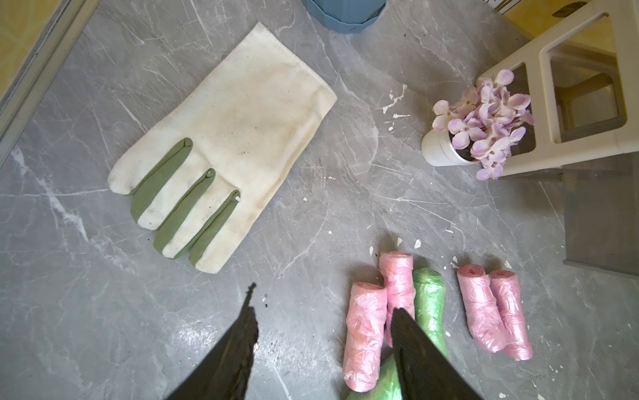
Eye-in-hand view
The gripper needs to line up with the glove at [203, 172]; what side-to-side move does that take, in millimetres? 126 millimeters left
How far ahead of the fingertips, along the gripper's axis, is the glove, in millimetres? about 160 millimeters
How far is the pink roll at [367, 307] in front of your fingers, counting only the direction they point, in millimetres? about 106 millimeters
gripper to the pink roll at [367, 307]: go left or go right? right
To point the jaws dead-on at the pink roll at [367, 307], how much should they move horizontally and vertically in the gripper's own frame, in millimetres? 51 millimeters right and 128 millimeters down
